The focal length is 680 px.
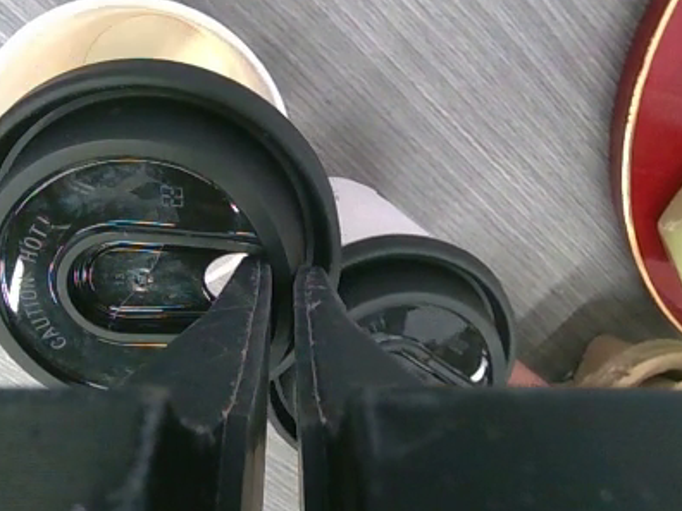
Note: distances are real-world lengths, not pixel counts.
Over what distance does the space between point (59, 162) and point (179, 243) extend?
2.8 centimetres

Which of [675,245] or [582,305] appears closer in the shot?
[675,245]

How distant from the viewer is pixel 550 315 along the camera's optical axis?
378 mm

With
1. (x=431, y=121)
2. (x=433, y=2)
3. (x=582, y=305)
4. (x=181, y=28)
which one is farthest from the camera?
(x=582, y=305)

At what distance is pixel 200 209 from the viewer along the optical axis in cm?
13.5

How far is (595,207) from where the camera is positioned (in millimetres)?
354

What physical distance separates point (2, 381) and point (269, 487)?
0.514 feet

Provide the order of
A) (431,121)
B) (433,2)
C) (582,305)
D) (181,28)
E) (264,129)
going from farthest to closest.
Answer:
(582,305) → (431,121) → (433,2) → (181,28) → (264,129)

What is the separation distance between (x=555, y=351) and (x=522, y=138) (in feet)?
0.422

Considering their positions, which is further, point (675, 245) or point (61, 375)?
point (675, 245)

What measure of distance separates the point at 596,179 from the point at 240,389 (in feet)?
1.002

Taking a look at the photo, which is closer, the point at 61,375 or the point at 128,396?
the point at 128,396

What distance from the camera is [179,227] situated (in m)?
0.136

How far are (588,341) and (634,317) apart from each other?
1.14 inches

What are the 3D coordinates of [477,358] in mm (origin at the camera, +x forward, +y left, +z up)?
(222, -43, -32)

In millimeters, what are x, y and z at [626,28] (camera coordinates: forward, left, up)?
(316, -134, 107)

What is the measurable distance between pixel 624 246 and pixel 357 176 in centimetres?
15.4

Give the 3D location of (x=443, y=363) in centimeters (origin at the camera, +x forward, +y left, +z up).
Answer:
(22.1, -3.2, -3.4)

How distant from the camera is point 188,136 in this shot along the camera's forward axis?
5.10 inches

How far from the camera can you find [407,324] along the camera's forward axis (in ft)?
0.697

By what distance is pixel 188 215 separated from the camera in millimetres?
135

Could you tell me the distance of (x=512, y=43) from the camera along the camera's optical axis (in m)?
0.308

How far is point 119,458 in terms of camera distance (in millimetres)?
40
